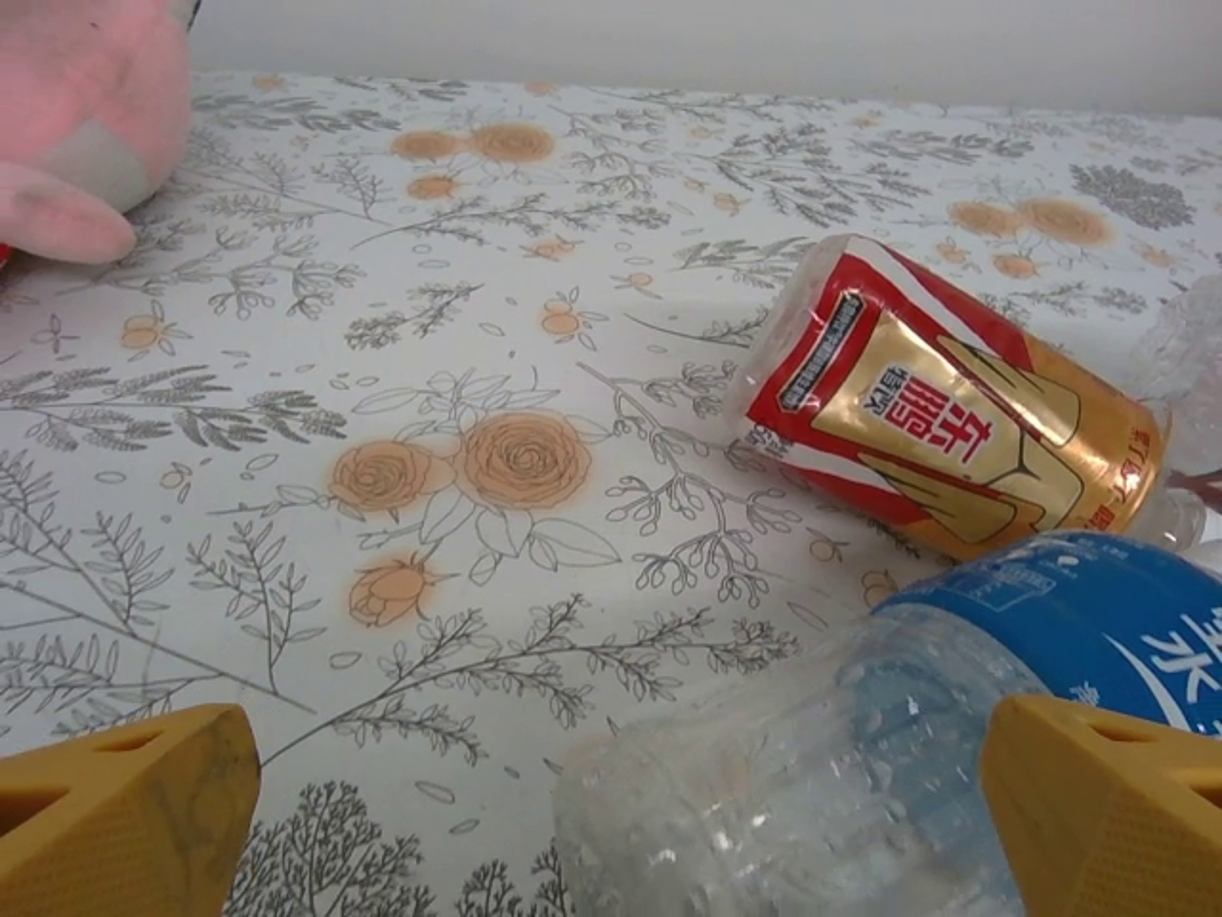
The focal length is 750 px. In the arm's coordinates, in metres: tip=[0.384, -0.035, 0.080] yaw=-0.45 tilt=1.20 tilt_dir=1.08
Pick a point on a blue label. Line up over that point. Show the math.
Blue label: at (1110, 616)
Where the gripper would land: (587, 879)
Gap right in the picture ≈ 0.086 m
Gap up in the picture ≈ 0.029 m
Picture right, in the arm's axes = (cos(yaw), sin(yaw)) = (cos(-0.45), sin(-0.45)) = (0.900, -0.435)
Picture up, in the arm's axes = (-sin(yaw), cos(yaw)) = (0.435, 0.900)
Move = gap right · picture right + gap up · picture up = 0.086 · (0.900, -0.435) + 0.029 · (0.435, 0.900) = (0.090, -0.011) m
Target = tip + move = (0.384, -0.035) + (0.090, -0.011) = (0.474, -0.046) m
Distance to move = √(0.090² + (-0.011)²) = 0.091 m
Already lined up (within 0.02 m)? 0.091 ≥ 0.02, so no
